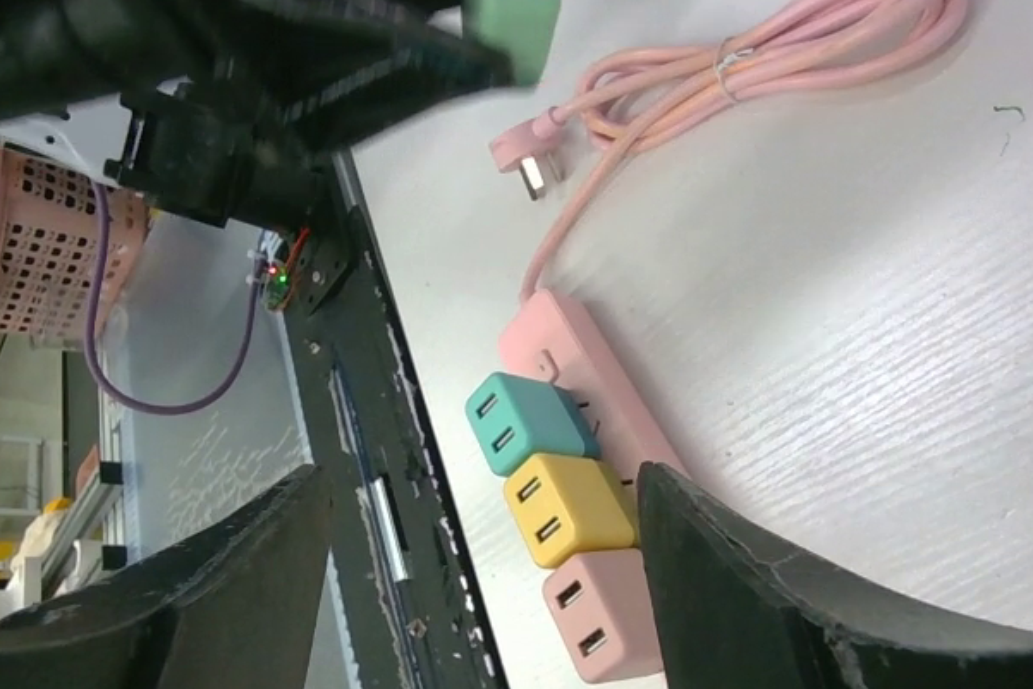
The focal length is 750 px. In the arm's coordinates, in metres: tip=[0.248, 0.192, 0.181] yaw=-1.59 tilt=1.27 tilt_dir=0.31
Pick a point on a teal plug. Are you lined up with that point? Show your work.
Teal plug: at (526, 420)
Spot straight below the gripper: (834, 520)
Gap right in the image ≈ -0.086 m
Gap up in the image ≈ 0.039 m
Image right, in the arm's axes = (cos(yaw), sin(yaw)) = (cos(-1.59), sin(-1.59)) = (-0.019, -1.000)
Image up, in the arm's axes = (-sin(yaw), cos(yaw)) = (1.000, -0.019)
Move = gap right × image right + gap up × image up = -0.086 × (-0.019, -1.000) + 0.039 × (1.000, -0.019) = (0.041, 0.085) m
Target = tip + move = (0.248, 0.192) + (0.041, 0.085) = (0.289, 0.277) m
Distance to move = √(0.041² + 0.085²) = 0.094 m
Lined up (within 0.02 m)? 0.094 ≥ 0.02, so no
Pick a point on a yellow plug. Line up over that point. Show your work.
Yellow plug: at (566, 497)
Spot straight below the gripper: (834, 520)
Gap right in the image ≈ -0.067 m
Gap up in the image ≈ 0.009 m
Image right, in the arm's axes = (cos(yaw), sin(yaw)) = (cos(-1.59), sin(-1.59)) = (-0.019, -1.000)
Image up, in the arm's axes = (-sin(yaw), cos(yaw)) = (1.000, -0.019)
Move = gap right × image right + gap up × image up = -0.067 × (-0.019, -1.000) + 0.009 × (1.000, -0.019) = (0.010, 0.067) m
Target = tip + move = (0.248, 0.192) + (0.010, 0.067) = (0.258, 0.259) m
Distance to move = √(0.010² + 0.067²) = 0.068 m
Already lined up (within 0.02 m)? 0.068 ≥ 0.02, so no
